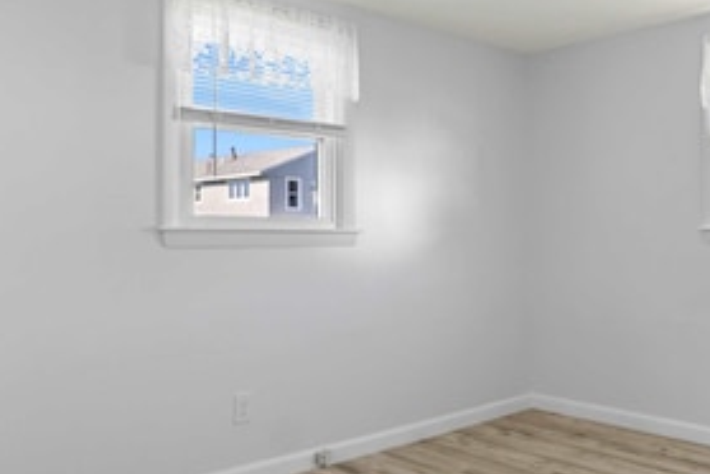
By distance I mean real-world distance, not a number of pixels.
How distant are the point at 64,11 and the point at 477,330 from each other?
2.73 m

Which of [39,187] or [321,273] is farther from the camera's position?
[321,273]

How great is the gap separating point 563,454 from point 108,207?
2486mm

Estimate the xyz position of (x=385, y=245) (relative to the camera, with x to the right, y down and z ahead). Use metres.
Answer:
(0.20, 0.05, 4.03)

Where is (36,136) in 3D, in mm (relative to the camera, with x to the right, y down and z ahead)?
(-1164, -380, 3037)

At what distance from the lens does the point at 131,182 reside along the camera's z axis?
324 centimetres

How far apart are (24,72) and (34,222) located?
0.57 meters

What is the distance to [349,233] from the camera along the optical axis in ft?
12.6

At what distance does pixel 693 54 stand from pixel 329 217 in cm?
219

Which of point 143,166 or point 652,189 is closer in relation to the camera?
point 143,166

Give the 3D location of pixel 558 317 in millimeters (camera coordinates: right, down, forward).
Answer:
(1339, 523, 4509)

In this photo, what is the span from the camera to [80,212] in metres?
3.12

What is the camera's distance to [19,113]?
118 inches

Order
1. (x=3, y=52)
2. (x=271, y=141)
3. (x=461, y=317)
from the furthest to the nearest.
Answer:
(x=461, y=317) > (x=271, y=141) > (x=3, y=52)

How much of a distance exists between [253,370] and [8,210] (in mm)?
1214

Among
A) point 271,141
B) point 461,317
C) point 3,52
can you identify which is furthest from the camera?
point 461,317

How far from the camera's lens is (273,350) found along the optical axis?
3.60 m

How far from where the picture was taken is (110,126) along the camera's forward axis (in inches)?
126

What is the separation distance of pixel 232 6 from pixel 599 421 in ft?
10.1

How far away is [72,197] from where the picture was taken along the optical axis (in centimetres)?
311

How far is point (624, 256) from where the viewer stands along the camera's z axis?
13.4ft

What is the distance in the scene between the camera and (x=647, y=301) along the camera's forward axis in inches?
156
